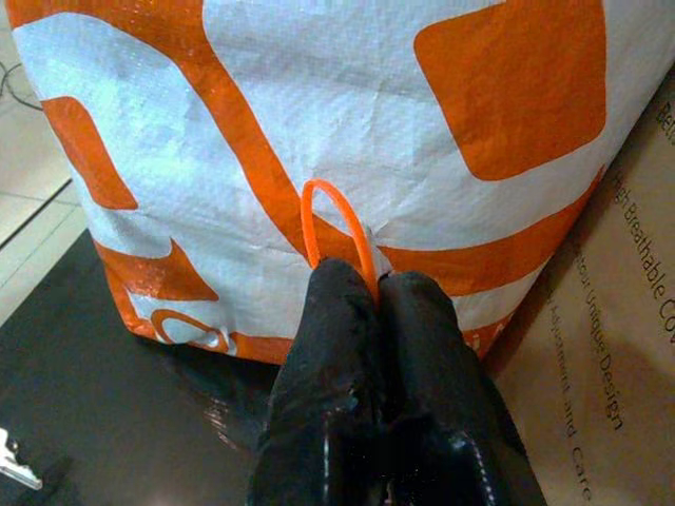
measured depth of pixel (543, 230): 185 millimeters.
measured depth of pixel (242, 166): 179 millimeters.
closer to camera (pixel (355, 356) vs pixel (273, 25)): Pixel (355, 356).
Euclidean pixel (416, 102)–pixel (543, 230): 87 millimeters.
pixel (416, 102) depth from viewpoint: 142 millimeters.
